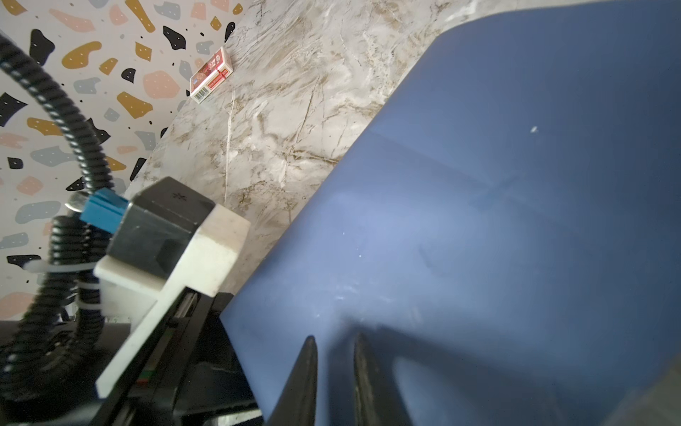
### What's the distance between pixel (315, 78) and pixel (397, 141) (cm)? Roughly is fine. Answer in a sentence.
In the real scene, pixel (315, 78) and pixel (397, 141) are separated by 23 cm, point to point.

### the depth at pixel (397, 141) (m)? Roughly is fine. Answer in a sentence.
Seen from the camera, pixel (397, 141) lies at a depth of 0.12 m.

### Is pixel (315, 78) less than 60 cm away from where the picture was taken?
Yes.

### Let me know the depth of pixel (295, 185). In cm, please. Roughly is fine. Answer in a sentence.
Pixel (295, 185) has a depth from the camera of 25 cm.

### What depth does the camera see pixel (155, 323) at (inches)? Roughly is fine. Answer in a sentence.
From the lens, pixel (155, 323) is about 4 in away.

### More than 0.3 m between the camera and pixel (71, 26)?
Yes.

